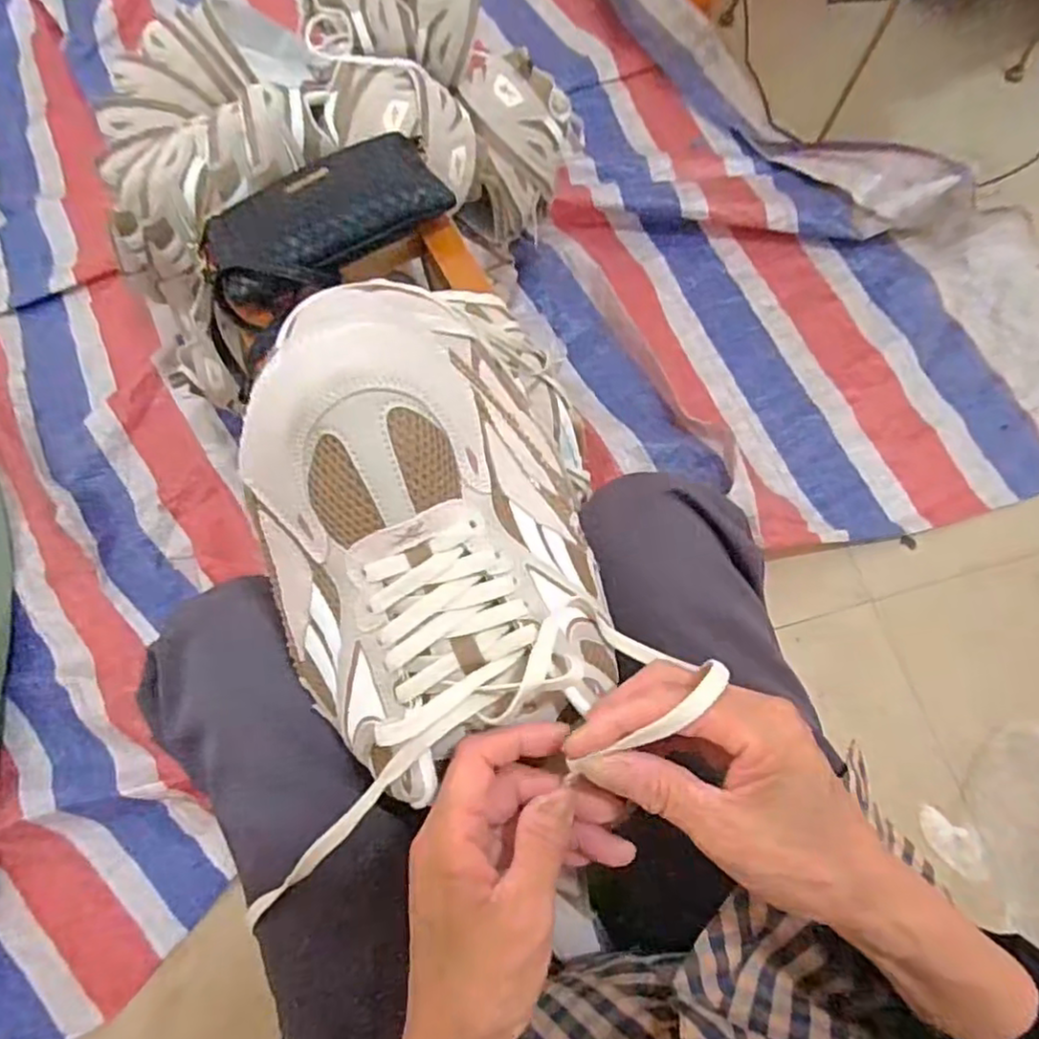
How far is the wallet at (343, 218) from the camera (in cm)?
59.5
